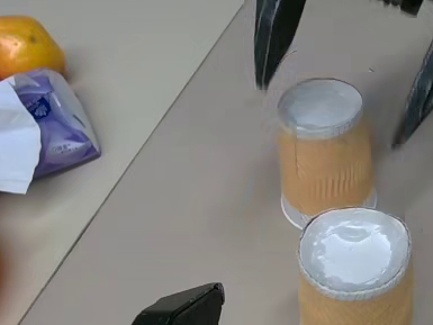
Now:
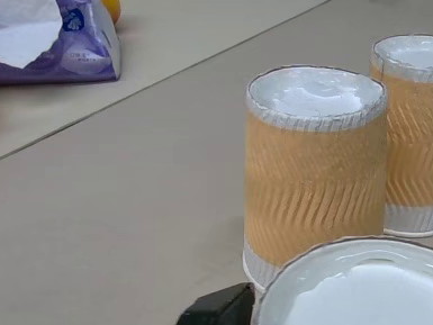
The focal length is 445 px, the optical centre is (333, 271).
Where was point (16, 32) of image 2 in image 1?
out of view
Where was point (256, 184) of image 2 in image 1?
[321, 324]
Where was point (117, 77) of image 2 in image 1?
[99, 152]
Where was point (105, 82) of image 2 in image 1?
[90, 161]
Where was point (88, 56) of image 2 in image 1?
[69, 147]
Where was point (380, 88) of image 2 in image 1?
[405, 230]
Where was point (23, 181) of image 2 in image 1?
[79, 311]
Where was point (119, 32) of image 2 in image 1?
[66, 78]
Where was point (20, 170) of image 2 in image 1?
[70, 298]
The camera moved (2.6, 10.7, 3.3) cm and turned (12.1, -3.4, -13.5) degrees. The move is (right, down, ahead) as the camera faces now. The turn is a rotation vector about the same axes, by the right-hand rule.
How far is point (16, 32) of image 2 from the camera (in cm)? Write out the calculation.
In image 1: out of view, so can't triangulate
Depth ≈ 33.7 cm
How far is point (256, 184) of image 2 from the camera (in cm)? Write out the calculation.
In image 1: (321, 324)
Lens distortion: small
Corrected for the turn = (321, 324) rotated by (-12.1, 3.4, 13.5) degrees = (323, 421)
Disparity in y = 421 - 184 = 237 px
Pixels from centre = 421 - 271 = 150 px
Depth = (focal length × move down - pixels from centre × move ahead) / disparity = (445 × 10.7 - 150 × 3.3) / 237 = (4761.5 - 495) / 237 = 4266.5 / 237 = 18.0 cm
